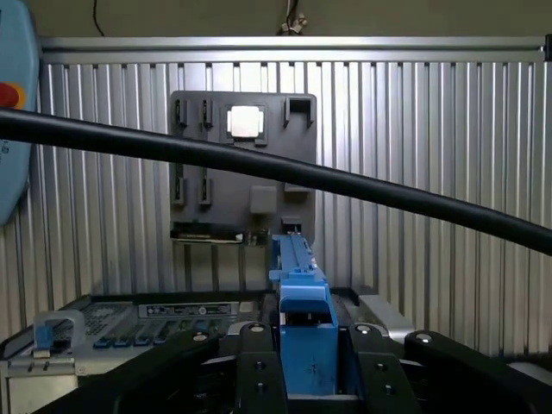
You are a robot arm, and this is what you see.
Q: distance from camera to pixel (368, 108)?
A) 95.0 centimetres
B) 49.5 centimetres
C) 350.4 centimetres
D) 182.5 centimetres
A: B
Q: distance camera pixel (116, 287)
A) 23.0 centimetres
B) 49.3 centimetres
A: B
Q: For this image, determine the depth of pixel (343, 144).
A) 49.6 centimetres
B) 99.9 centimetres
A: A
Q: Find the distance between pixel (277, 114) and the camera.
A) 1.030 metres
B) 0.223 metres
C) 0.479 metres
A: C
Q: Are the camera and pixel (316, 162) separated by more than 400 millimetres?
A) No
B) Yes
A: B
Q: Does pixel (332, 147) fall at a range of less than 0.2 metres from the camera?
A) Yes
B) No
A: B
